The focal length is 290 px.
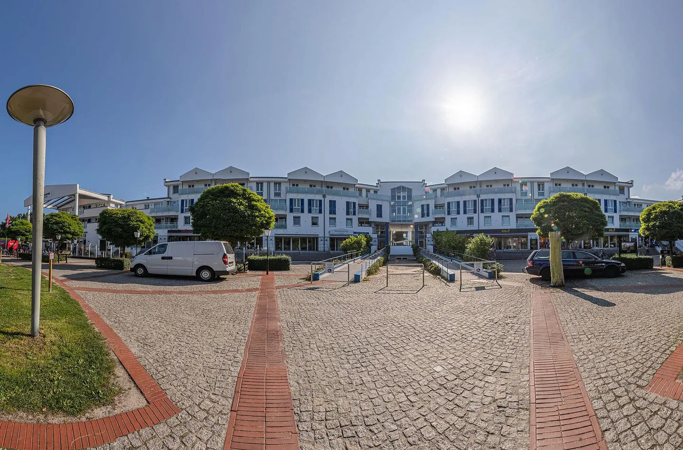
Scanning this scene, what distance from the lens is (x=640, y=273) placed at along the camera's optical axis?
14625mm

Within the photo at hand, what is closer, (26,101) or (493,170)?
(26,101)

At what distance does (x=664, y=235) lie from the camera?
18234mm

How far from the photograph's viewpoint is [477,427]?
301 centimetres

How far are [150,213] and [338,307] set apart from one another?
142ft

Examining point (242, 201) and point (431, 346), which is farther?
point (242, 201)

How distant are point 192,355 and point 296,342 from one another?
5.50 ft

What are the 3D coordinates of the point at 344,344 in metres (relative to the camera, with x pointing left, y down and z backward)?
(-0.05, 2.13, -5.14)

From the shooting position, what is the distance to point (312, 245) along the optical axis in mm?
40562

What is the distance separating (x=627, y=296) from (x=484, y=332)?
6.86m

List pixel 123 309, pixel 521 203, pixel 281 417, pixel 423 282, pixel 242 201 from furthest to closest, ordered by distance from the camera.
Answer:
1. pixel 521 203
2. pixel 242 201
3. pixel 423 282
4. pixel 123 309
5. pixel 281 417

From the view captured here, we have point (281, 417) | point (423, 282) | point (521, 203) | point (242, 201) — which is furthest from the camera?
point (521, 203)

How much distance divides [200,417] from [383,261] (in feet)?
72.3

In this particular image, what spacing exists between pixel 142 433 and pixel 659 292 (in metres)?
14.2

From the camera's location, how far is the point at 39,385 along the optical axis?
132 inches

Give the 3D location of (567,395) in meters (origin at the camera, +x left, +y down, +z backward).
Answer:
(-2.73, 2.07, -3.50)

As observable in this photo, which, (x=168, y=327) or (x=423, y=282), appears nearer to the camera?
(x=168, y=327)

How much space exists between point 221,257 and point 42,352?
9.27m

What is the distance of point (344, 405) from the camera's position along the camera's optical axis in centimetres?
335

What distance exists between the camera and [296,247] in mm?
40125

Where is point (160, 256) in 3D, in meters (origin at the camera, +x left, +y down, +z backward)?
(8.65, 1.48, -13.80)

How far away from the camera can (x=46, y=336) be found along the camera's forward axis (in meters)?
4.50

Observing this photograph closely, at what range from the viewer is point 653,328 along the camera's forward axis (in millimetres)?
5809
